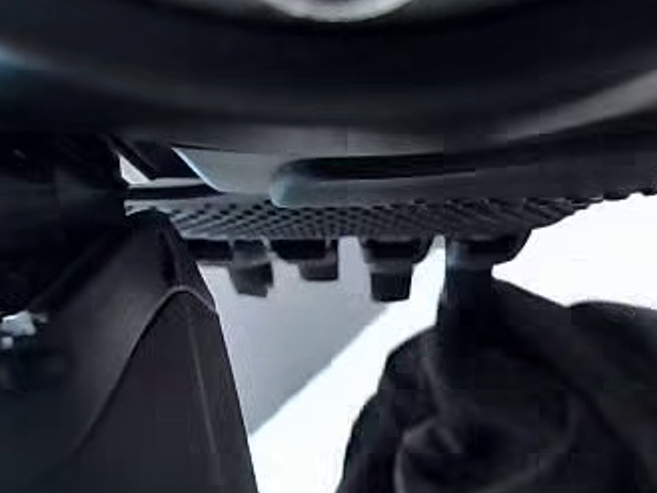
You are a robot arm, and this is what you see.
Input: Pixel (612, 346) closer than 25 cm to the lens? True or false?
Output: true
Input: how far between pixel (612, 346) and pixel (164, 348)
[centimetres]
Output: ~9.9 cm
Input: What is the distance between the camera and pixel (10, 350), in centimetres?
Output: Estimated at 4.8 cm.
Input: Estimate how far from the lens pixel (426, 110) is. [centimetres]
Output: That's 5.6 cm.
